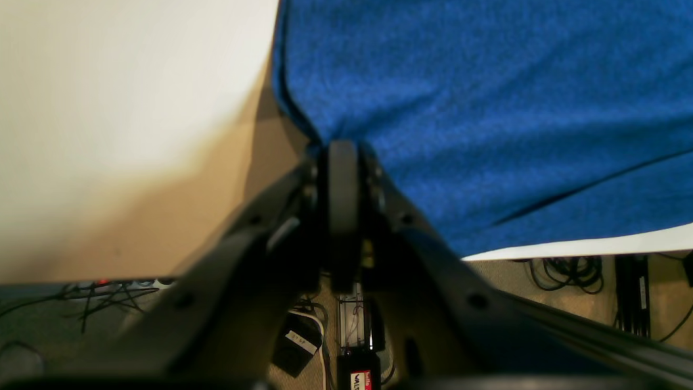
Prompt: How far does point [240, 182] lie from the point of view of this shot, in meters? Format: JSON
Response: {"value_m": 0.146}

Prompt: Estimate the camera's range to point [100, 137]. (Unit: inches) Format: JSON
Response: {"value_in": 5.1}

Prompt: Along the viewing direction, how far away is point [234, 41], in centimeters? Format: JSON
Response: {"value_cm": 14.4}

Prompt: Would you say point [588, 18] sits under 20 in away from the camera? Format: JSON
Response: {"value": true}

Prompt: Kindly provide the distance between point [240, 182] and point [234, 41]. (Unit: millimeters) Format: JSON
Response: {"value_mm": 59}

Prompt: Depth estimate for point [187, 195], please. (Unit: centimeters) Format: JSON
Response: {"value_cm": 14.0}

